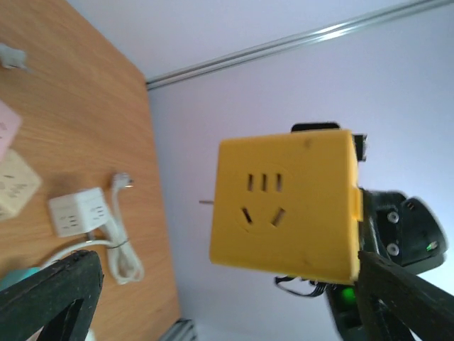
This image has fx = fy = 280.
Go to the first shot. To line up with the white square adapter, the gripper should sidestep left.
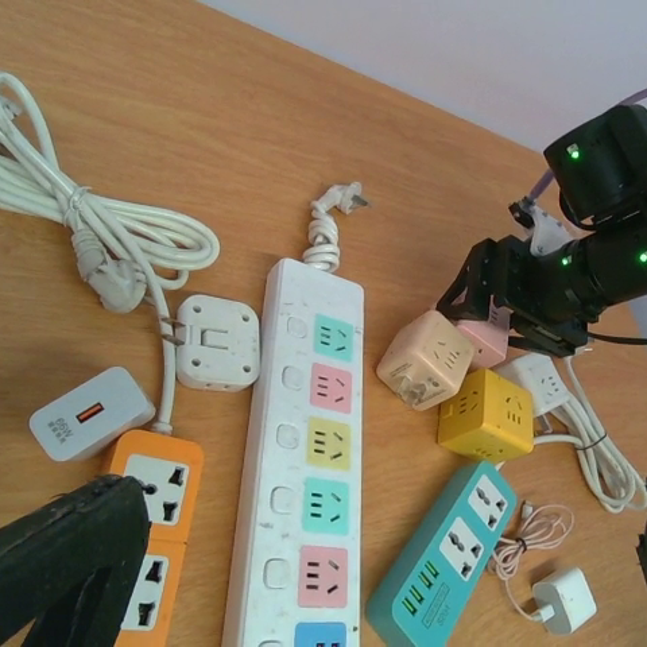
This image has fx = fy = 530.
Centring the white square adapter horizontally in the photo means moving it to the right.
